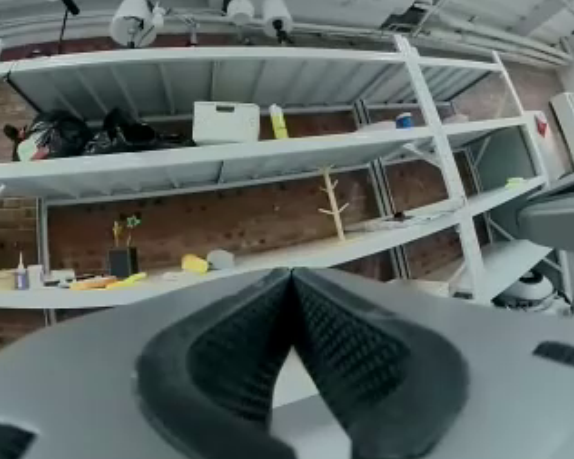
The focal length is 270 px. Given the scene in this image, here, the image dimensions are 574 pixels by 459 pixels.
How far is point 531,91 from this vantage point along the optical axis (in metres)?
2.581

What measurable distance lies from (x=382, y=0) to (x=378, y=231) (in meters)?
1.612

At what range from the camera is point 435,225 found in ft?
3.545

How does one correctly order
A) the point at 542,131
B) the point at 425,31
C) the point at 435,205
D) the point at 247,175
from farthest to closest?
the point at 425,31
the point at 542,131
the point at 247,175
the point at 435,205

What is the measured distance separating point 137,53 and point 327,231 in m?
1.339

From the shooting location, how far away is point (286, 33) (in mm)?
1030

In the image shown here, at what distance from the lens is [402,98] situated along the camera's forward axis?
1741 millimetres

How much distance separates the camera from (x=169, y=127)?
4.533 ft

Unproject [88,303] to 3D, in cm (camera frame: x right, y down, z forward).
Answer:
(-57.1, 25.3, 73.5)

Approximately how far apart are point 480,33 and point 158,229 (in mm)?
3234

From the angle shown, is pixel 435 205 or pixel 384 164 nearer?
pixel 435 205

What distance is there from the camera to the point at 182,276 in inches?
33.98

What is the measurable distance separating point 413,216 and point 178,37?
1.832 metres

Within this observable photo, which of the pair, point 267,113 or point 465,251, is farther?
point 267,113

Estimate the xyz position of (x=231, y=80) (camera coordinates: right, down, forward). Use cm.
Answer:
(-26.3, -67.0, 110.8)

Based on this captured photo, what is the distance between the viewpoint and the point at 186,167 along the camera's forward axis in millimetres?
1005

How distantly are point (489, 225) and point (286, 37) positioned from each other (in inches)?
81.11

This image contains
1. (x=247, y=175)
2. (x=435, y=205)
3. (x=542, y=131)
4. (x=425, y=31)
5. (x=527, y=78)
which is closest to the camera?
(x=435, y=205)

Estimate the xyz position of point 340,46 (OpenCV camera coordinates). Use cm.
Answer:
(42.9, -138.4, 175.0)

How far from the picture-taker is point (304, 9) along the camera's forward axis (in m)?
1.419

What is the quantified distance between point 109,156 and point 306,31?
1602 mm

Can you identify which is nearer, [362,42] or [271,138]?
[271,138]

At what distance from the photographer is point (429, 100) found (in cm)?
113.6
